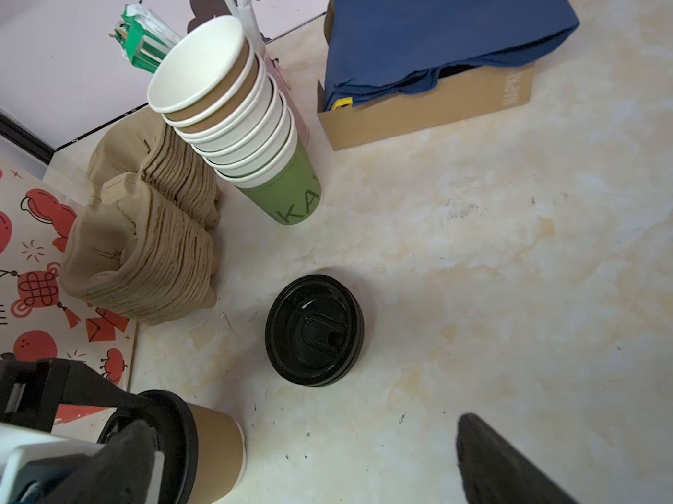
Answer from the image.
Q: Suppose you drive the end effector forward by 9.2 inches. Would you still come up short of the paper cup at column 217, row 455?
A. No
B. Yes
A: A. No
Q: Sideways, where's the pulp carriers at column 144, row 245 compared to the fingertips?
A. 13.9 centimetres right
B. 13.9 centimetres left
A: B. 13.9 centimetres left
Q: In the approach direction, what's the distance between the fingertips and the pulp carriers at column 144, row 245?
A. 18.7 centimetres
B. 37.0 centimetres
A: A. 18.7 centimetres
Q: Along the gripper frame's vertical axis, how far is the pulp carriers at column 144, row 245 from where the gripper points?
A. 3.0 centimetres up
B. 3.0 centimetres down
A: B. 3.0 centimetres down
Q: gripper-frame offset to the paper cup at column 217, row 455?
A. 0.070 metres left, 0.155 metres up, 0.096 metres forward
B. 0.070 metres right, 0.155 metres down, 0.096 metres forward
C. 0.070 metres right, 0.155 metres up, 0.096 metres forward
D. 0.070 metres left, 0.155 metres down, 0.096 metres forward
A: D. 0.070 metres left, 0.155 metres down, 0.096 metres forward
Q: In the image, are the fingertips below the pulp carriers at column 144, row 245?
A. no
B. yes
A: B. yes
